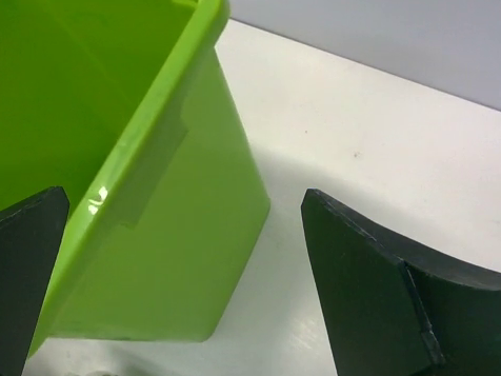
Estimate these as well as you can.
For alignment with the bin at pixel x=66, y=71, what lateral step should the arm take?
left by 157 millimetres
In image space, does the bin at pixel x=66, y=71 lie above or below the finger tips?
above
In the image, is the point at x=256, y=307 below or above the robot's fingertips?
below
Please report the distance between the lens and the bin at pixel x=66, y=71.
about 501 millimetres
